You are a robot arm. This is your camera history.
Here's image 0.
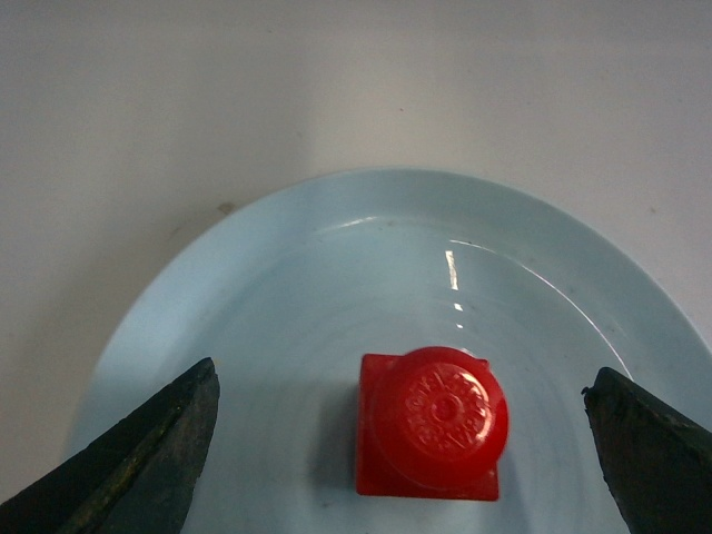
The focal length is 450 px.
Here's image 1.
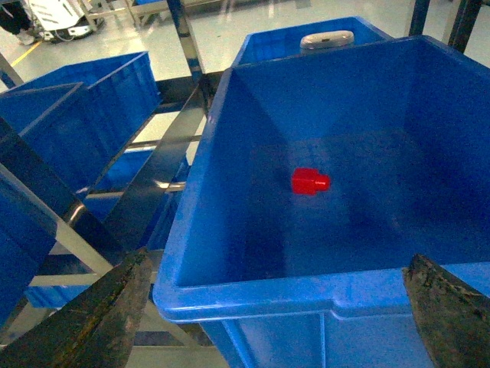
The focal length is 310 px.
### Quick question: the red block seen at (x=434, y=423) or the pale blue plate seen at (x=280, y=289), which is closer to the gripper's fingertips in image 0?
red block

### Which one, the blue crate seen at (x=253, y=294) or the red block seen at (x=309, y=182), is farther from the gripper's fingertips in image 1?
red block

